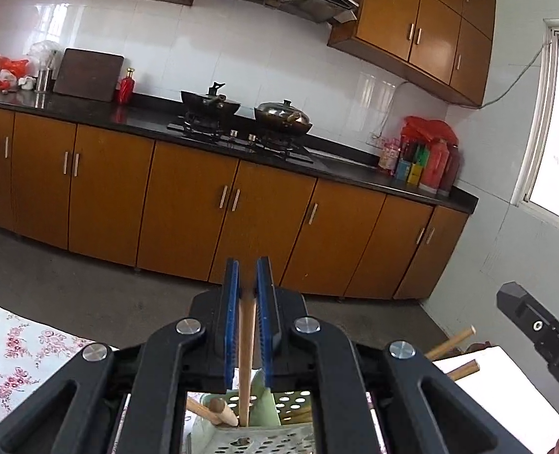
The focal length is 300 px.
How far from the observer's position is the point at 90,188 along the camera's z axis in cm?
120.1

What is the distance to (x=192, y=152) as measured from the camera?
124.8 centimetres

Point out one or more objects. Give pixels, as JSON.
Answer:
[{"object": "wooden chopstick", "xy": [247, 358]}]

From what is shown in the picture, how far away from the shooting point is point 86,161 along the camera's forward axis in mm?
1142

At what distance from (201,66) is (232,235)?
1022 mm

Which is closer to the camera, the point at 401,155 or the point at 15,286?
the point at 15,286

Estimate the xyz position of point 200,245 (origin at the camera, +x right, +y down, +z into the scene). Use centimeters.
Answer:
(-38.0, 9.6, 145.0)

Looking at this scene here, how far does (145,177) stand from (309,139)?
110.7cm

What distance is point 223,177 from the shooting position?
1.32 metres

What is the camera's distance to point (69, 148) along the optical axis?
1097 millimetres

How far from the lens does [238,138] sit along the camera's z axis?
4.681 feet

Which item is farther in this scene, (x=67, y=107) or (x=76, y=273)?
(x=76, y=273)

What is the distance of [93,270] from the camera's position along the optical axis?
1.36 m

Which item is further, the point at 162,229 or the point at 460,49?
the point at 460,49

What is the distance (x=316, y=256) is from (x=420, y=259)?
74.1cm

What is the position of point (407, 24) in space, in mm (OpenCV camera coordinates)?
(788, -1140, 1371)

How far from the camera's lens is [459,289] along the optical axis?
69.87 inches

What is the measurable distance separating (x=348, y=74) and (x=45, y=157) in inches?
72.91
